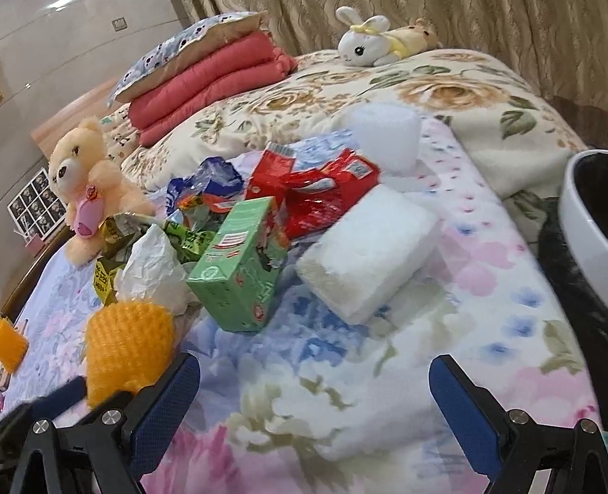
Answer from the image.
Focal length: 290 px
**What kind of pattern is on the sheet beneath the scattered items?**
It has a floral pattern.

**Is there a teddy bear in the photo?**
Yes, a teddy bear sits on the left side.

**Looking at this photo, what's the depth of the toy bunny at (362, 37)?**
approx. 607 mm

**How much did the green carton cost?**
The photo doesn't show its price, so I can't tell.

